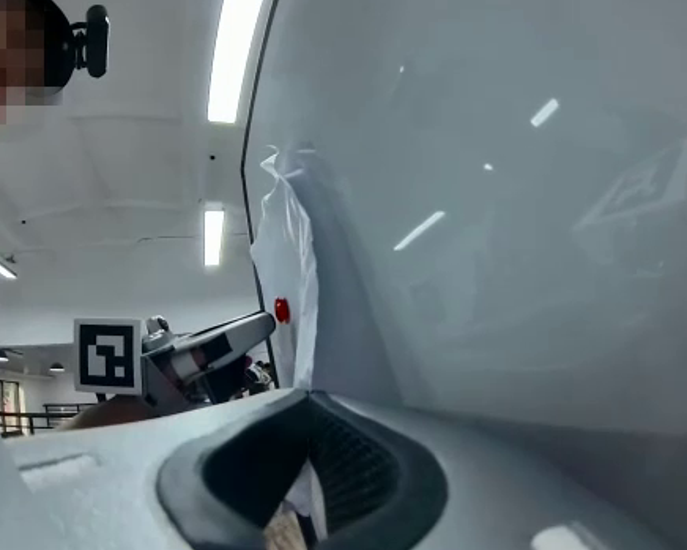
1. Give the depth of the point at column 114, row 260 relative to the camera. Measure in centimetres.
306
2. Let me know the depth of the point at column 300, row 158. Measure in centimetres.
18
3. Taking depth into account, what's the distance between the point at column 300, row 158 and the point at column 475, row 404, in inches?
8
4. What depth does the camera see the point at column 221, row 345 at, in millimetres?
202
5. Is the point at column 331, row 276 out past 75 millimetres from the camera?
Yes.
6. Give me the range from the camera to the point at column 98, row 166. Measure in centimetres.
180
